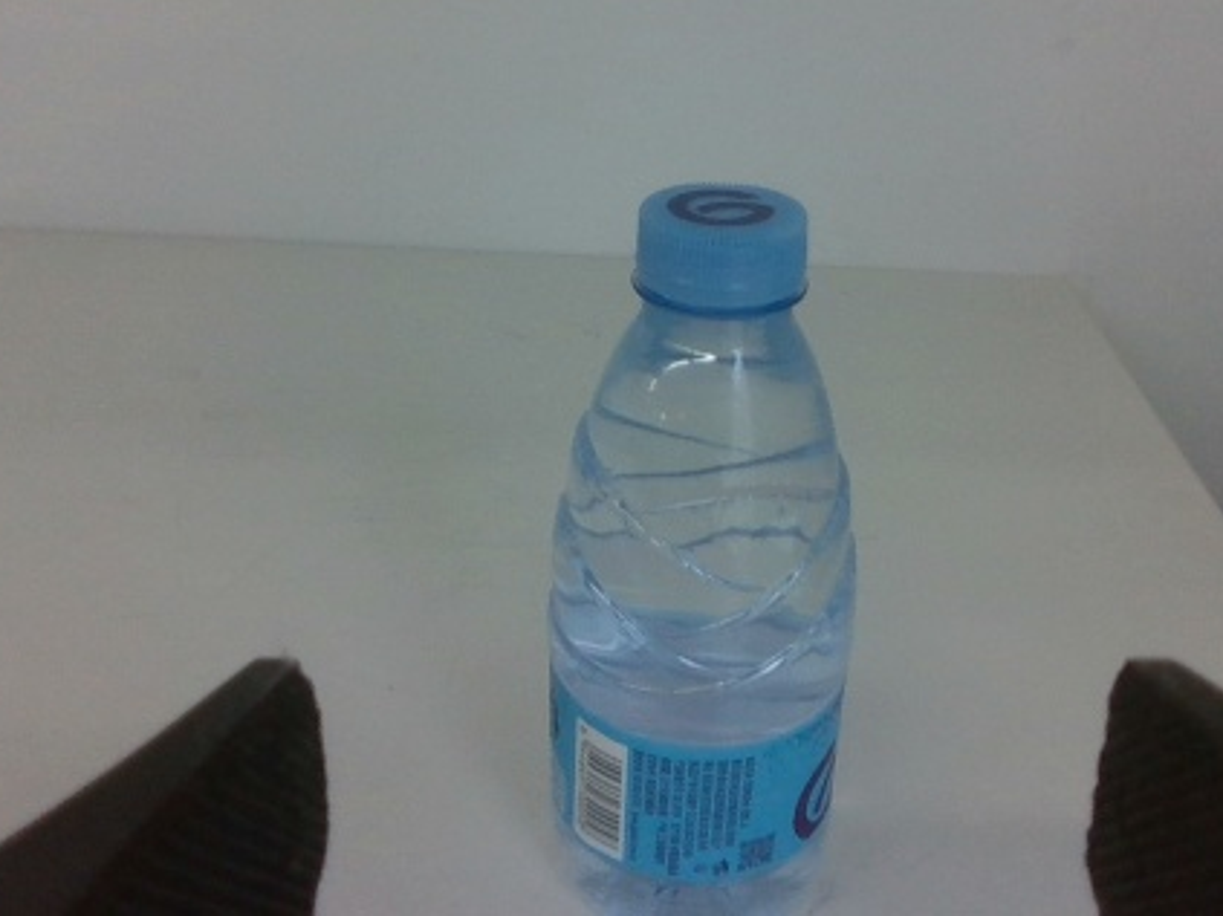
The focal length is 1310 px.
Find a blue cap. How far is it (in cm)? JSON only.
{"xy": [718, 232], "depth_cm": 22.8}
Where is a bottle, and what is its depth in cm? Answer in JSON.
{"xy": [704, 550], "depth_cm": 24.0}
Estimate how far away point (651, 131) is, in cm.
61.8
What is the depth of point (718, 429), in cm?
23.5
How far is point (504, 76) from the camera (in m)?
0.606
